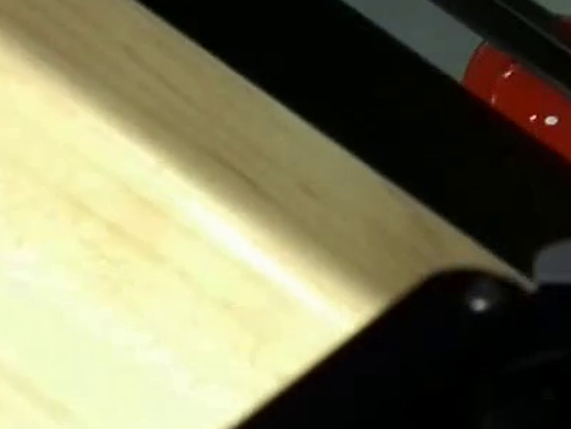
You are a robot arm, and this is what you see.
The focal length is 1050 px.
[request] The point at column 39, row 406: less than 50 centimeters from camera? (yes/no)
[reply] Yes.
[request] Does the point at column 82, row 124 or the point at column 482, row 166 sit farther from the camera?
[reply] The point at column 482, row 166.
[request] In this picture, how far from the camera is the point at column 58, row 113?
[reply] 22.7 centimeters.
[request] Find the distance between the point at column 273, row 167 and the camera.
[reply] 22.8 centimeters.
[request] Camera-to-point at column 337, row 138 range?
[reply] 25.0 centimeters.
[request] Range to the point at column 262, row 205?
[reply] 22.0 centimeters.
